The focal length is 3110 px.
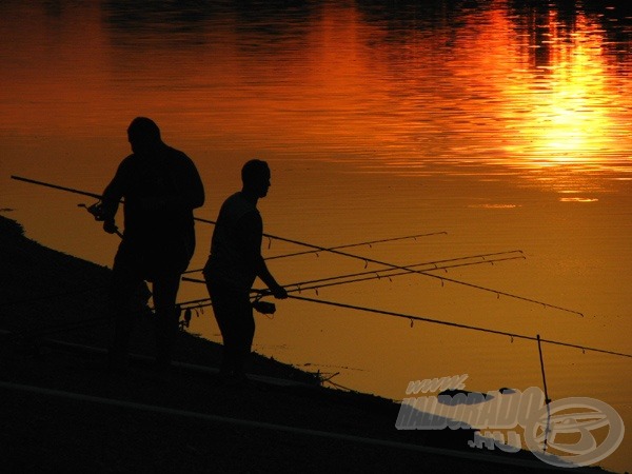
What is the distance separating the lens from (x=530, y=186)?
3966 cm

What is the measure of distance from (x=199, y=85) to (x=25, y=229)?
31098mm

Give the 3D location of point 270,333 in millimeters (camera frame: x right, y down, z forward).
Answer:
(-381, 802, 25906)

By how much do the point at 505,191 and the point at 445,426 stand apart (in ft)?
74.0

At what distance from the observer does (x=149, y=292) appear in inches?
1109

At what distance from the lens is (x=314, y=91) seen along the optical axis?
63969mm

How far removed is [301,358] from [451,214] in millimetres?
11466

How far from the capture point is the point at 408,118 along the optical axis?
54.3 meters

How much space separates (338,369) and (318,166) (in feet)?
62.4

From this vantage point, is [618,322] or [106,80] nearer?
[618,322]

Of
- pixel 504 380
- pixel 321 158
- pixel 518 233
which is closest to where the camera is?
pixel 504 380

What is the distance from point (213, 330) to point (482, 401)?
7203mm

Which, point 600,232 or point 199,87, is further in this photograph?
point 199,87

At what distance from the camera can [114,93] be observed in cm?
6244

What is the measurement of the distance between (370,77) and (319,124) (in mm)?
18931

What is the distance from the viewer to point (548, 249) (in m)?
32.1

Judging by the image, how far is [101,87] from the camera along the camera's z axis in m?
64.9

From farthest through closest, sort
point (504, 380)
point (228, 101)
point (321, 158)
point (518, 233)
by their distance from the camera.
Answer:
point (228, 101)
point (321, 158)
point (518, 233)
point (504, 380)

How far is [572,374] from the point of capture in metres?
23.2

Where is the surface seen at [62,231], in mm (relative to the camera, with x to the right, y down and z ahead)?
(-2776, -63, 34125)

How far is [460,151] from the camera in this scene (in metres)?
46.4

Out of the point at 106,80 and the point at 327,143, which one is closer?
the point at 327,143

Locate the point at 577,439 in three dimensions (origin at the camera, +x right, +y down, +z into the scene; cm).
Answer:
(165, 128, 1964)
